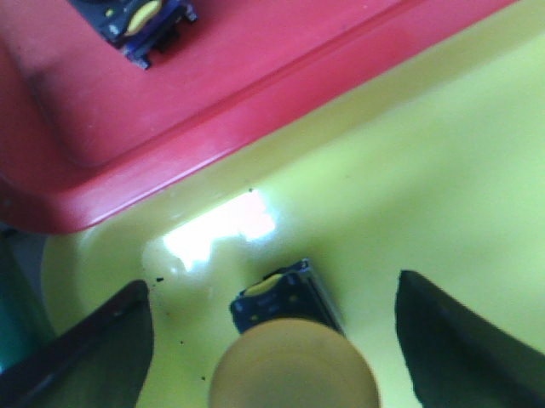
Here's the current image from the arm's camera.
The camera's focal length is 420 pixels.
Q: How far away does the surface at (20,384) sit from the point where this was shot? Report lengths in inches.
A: 2.7
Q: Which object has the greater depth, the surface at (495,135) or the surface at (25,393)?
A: surface at (495,135)
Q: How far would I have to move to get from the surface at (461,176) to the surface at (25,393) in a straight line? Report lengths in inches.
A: 6.1
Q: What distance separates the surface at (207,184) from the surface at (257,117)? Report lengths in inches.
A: 1.2
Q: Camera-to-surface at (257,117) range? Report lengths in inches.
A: 5.4
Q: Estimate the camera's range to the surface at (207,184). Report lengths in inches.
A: 5.8
